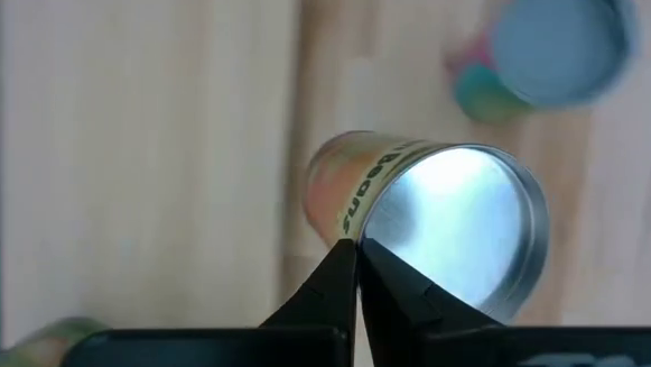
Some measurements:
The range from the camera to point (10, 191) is 24 centimetres.
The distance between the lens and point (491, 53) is 18 centimetres.
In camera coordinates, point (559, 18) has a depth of 18 centimetres.
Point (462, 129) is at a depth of 25 centimetres.
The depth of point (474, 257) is 13 centimetres.
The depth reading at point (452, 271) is 13 centimetres.
